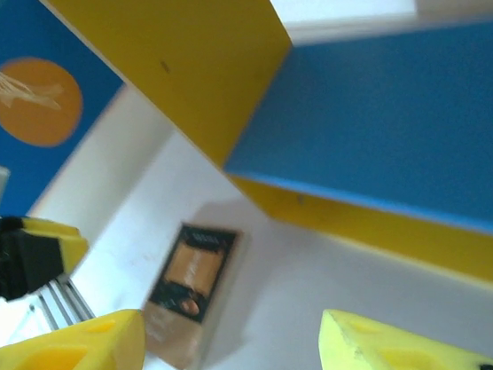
Query: How long is the brown-covered book at its longest point? Give it in metres.
Result: 0.204 meters
Query: Work out how far the blue board seen at column 392, row 122 is from the camera's viewpoint. Give it in metres.
Result: 0.313 meters
Query: Checking: how far is the blue board seen at column 392, row 122 from the brown-covered book seen at column 179, row 306? Give it in metres.
Result: 0.374 meters
